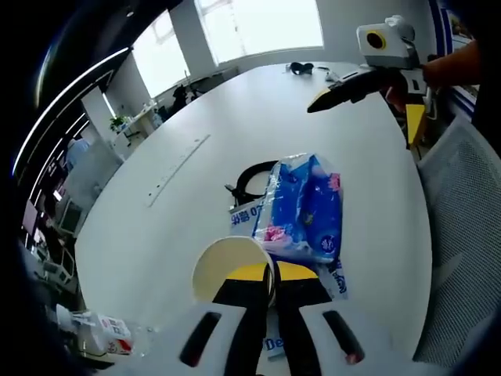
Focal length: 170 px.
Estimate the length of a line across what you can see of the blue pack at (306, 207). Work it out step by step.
Physical size ≈ 10.8 cm
Opposite edges: (262, 206), (341, 209)
Apparent size = √((341 − 262)² + (209 − 206)²) = 79 px
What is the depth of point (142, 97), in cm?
287.6
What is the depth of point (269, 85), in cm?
74.0
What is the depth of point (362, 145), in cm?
30.7
